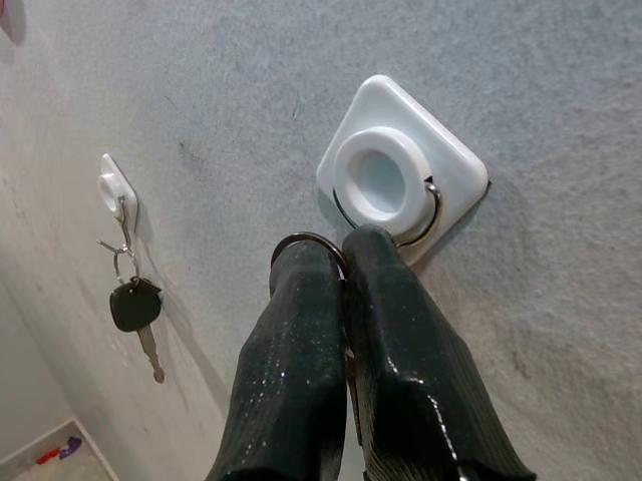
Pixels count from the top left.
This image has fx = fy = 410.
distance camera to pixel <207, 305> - 23.1 cm
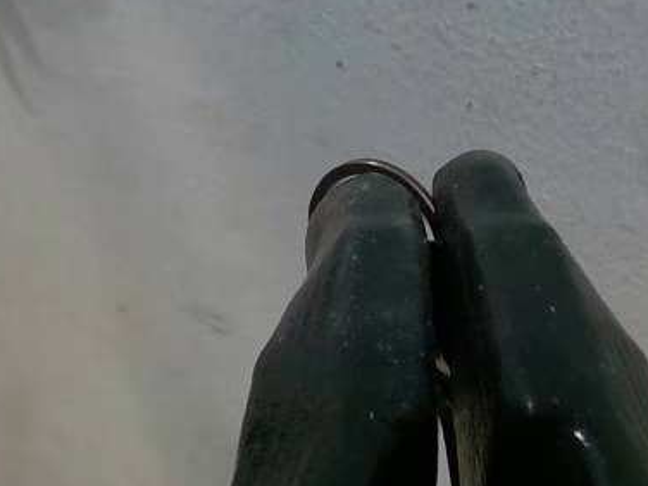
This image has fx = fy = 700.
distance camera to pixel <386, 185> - 9.1 cm
